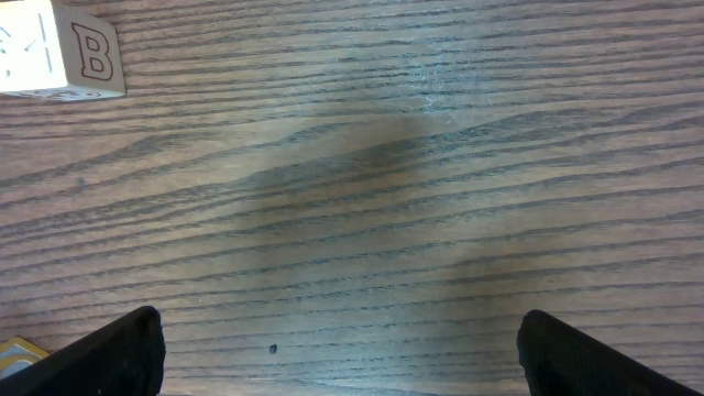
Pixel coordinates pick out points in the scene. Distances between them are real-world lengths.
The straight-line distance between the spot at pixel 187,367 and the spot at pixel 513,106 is 19.1 cm.
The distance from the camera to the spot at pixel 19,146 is 16.2 cm.
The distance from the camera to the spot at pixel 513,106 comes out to 14.0 cm.
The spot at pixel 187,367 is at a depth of 17.4 cm.
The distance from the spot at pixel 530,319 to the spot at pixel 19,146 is 21.7 cm.
